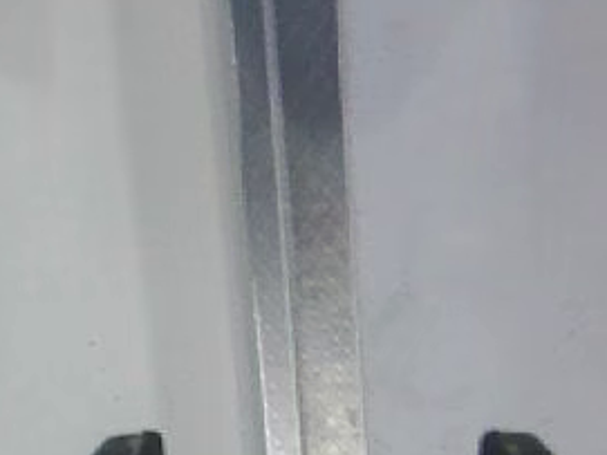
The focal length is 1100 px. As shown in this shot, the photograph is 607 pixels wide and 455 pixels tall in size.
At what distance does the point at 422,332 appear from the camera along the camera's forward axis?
0.193m

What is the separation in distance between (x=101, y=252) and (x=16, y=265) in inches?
0.56

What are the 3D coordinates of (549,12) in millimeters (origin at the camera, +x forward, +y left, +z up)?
(178, -40, 35)

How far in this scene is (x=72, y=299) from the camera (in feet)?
0.617

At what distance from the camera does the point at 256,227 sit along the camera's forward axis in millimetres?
184

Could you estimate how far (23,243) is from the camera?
184mm

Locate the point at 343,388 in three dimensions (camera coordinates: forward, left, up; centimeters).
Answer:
(19.4, -0.7, -2.8)

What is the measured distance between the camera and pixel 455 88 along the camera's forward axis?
0.180 m

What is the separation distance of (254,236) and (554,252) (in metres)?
0.052

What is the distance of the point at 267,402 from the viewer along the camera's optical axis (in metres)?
0.195

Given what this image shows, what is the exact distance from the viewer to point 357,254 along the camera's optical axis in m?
0.186

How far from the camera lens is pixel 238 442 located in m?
0.200

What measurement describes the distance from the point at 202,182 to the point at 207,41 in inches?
0.94

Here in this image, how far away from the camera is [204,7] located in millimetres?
175

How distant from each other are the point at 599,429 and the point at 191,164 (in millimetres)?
90

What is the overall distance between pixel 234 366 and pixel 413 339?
0.105 ft

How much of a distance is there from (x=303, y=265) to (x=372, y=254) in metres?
0.012

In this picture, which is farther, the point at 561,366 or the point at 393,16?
the point at 561,366

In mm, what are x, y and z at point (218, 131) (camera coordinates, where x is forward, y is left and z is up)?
(181, 14, 16)
